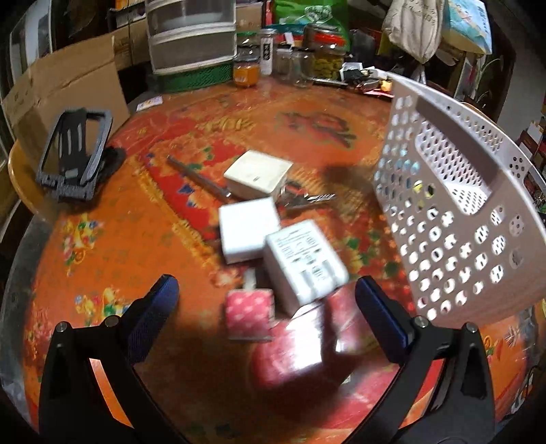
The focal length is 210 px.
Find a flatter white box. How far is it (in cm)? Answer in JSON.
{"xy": [258, 174], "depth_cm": 18.3}
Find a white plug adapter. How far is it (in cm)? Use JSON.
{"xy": [305, 263], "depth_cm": 10.8}
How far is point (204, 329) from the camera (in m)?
0.125
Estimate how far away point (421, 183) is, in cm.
11.6
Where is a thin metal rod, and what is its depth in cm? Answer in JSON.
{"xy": [201, 178], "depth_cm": 21.5}
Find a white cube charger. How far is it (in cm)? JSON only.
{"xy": [247, 232], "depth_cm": 14.3}
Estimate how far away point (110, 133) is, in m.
0.294
